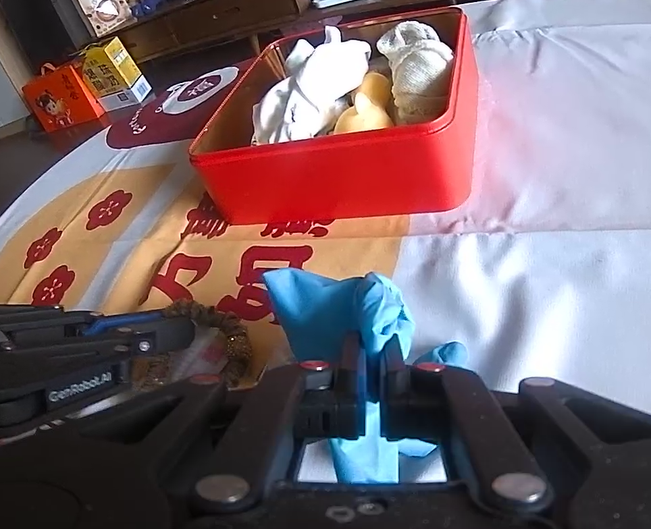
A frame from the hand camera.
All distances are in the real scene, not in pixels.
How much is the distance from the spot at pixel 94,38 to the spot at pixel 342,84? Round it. approx. 2.27 metres
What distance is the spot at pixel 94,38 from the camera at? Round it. approx. 2.06 metres
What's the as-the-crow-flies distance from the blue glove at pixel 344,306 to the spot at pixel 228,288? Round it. approx. 0.18 metres
